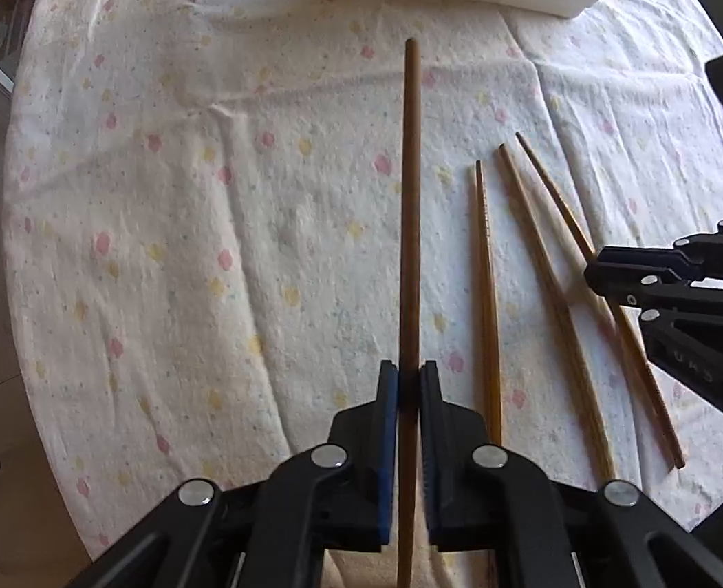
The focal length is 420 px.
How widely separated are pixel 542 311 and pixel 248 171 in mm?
159

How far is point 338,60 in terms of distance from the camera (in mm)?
200

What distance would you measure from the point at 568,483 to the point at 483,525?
16.2 centimetres

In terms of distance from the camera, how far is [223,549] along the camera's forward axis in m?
0.07

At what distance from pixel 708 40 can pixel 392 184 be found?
36.0cm

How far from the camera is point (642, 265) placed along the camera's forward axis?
6.34 inches

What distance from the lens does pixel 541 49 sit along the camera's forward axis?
21.5 cm

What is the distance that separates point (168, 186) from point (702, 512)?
39.2 cm

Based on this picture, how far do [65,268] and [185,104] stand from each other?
104 millimetres

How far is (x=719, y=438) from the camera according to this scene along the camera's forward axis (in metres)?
0.20

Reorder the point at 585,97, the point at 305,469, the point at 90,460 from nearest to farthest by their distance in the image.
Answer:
1. the point at 305,469
2. the point at 90,460
3. the point at 585,97

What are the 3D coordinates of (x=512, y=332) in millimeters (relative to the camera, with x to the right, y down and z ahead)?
(72, 19, 195)

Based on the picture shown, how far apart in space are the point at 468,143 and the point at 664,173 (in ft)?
0.47

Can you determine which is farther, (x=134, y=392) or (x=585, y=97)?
(x=585, y=97)

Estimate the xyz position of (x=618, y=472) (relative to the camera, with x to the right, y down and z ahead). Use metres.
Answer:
(0.143, 0.105, 0.193)

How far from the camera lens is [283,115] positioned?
0.20 m

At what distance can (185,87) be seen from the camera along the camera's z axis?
0.627 ft

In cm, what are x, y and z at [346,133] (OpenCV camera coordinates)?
(-0.8, -7.8, 19.7)

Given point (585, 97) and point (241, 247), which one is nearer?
point (241, 247)

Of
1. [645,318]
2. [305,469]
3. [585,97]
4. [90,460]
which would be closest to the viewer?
[305,469]

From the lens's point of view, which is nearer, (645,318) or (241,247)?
(645,318)

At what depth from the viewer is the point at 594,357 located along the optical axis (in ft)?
0.65

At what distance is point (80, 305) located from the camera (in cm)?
17.7
